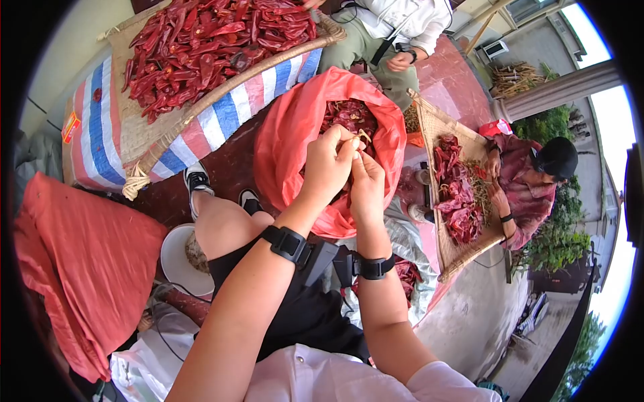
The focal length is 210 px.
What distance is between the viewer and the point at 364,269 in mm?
307

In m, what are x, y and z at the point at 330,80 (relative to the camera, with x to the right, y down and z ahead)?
(0.013, -0.376, 0.602)

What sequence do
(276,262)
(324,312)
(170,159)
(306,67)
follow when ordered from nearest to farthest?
(276,262) → (324,312) → (170,159) → (306,67)

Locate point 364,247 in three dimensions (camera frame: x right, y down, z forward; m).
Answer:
(0.058, 0.081, 0.309)

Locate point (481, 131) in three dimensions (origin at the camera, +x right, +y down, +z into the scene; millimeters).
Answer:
(1517, -633, 1540)

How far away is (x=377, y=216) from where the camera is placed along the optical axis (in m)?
0.29

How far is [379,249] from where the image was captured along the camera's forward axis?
0.29 m

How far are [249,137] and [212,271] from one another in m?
0.74

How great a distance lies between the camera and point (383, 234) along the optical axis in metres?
0.29

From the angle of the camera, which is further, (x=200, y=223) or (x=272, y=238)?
(x=200, y=223)

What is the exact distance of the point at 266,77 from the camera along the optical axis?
494mm

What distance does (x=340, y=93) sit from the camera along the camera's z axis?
0.64m

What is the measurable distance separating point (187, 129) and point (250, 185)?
50.2cm

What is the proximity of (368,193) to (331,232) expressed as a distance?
0.31 metres

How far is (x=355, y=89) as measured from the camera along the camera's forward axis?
61.7 cm

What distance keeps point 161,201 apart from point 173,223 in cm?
11.8

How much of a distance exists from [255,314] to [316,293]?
0.16 metres

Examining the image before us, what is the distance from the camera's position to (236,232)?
271mm

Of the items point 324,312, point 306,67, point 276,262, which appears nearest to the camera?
point 276,262

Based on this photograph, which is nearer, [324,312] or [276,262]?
[276,262]

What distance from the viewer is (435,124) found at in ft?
2.15

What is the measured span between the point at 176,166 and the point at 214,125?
0.548ft

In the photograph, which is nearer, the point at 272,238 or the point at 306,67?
the point at 272,238
